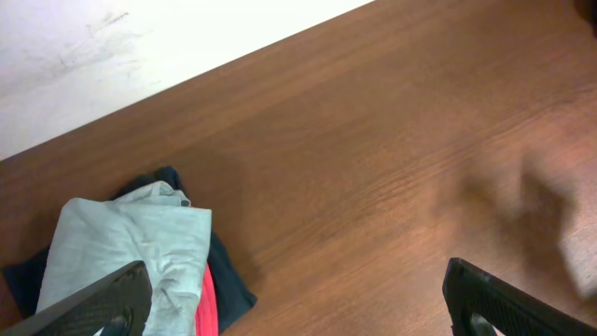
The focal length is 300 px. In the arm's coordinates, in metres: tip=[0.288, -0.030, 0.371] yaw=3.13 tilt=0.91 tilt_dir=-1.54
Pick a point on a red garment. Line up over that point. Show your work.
Red garment: pixel (210, 303)
Spot straight below the gripper: (314, 305)
Gap right in the image ≈ -0.134 m
Gap up in the image ≈ -0.001 m
Image right, in the arm's axes = (cos(yaw), sin(yaw)) = (cos(3.13), sin(3.13)) = (-1.000, 0.012)
Image up, in the arm's axes = (-sin(yaw), cos(yaw)) = (-0.012, -1.000)
Move = gap right × image right + gap up × image up = -0.134 × (-1.000, 0.012) + (-0.001) × (-0.012, -1.000) = (0.134, -0.001) m
New position = tip + move = (0.288, -0.030) + (0.134, -0.001) = (0.422, -0.031) m
Distance to move = √(0.134² + (-0.001)²) = 0.134 m
Lined up to begin with (within 0.02 m)? 0.134 ≥ 0.02, so no
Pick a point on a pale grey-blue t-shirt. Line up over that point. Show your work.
Pale grey-blue t-shirt: pixel (131, 245)
Spot straight below the gripper: (314, 305)
Gap right in the image ≈ -0.219 m
Gap up in the image ≈ 0.062 m
Image right, in the arm's axes = (cos(yaw), sin(yaw)) = (cos(3.13), sin(3.13)) = (-1.000, 0.012)
Image up, in the arm's axes = (-sin(yaw), cos(yaw)) = (-0.012, -1.000)
Move = gap right × image right + gap up × image up = -0.219 × (-1.000, 0.012) + 0.062 × (-0.012, -1.000) = (0.218, -0.065) m
New position = tip + move = (0.288, -0.030) + (0.218, -0.065) = (0.506, -0.095) m
Distance to move = √(0.218² + (-0.065)²) = 0.227 m
Lined up to begin with (within 0.02 m)? 0.227 ≥ 0.02, so no
